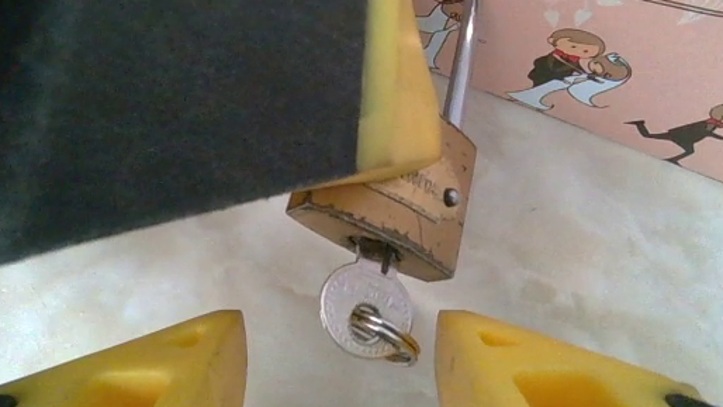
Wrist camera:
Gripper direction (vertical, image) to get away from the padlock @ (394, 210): down.
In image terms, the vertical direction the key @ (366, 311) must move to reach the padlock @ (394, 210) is up.
